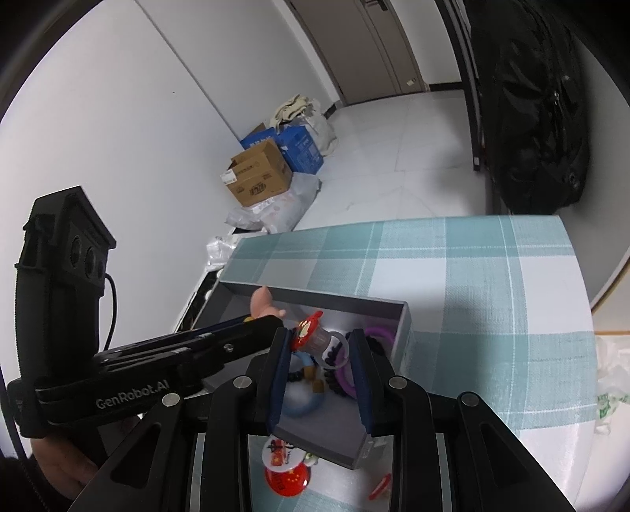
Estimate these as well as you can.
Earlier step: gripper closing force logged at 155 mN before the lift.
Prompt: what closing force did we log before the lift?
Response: 155 mN

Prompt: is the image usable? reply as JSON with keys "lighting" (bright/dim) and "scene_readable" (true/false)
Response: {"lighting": "bright", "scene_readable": true}

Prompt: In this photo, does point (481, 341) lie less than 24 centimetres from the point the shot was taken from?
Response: Yes

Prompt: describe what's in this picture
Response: A black gripper holds a small clear and red item over a grey box of bands and trinkets on a cloth-covered table, with cardboard boxes and bags on the floor behind.

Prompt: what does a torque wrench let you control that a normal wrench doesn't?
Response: How tightly the fastener is turned (the torque).

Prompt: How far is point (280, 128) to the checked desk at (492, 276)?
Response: About 136.3 centimetres

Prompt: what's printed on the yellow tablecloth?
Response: It's not yellow; it's teal and white checked.

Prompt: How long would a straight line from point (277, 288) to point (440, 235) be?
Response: About 16.7 centimetres

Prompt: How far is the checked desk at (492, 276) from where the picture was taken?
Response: About 17.1 centimetres

